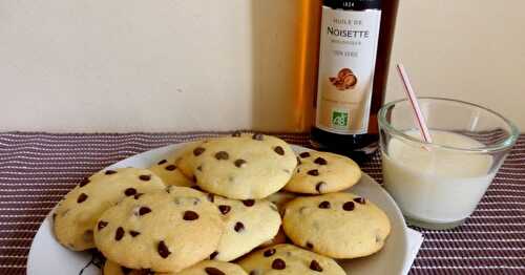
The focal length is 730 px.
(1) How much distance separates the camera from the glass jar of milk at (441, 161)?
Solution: I'd say 49.8 cm.
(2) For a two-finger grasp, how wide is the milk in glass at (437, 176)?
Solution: About 7.4 cm across.
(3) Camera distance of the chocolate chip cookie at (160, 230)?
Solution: About 42.3 cm.
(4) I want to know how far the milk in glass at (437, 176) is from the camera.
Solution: The depth is 49.0 cm.
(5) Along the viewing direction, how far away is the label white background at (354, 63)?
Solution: 52.8 cm.
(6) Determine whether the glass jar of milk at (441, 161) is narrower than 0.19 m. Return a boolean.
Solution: true
